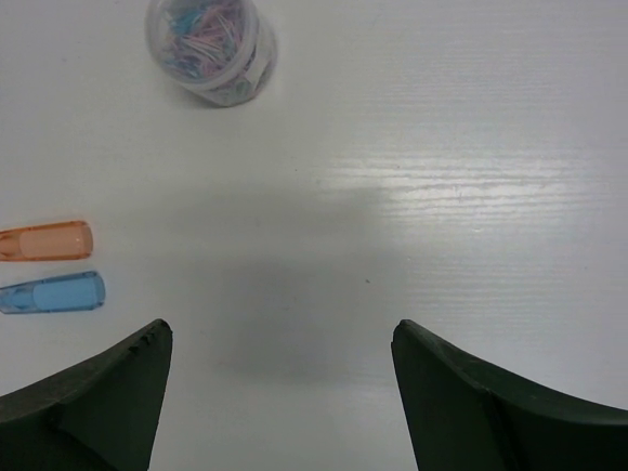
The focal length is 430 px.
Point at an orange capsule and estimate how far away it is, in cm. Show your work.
Location: (66, 240)
Edge pixels: (35, 227), (37, 260)
Apparent size = sqrt((37 - 35)^2 + (260 - 227)^2) = 33 px
Real size ≈ 2.3 cm
Depth = focal length * real size / apparent size = 430 * 2.3 / 33 = 30.0 cm
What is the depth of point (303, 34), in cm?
25.6
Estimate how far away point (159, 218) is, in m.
0.287
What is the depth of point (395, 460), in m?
0.281
